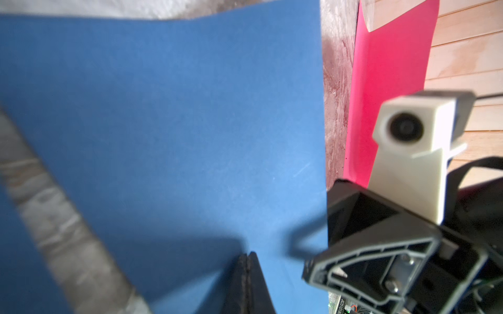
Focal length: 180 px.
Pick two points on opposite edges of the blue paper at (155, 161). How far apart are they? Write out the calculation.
Physical size ≈ 11.1 cm
Edge pixels: (46, 165), (324, 155)
Size in pixels = √((324 - 46)² + (165 - 155)²) = 278 px
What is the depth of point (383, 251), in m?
0.104
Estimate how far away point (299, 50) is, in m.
0.079
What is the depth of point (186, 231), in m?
0.069
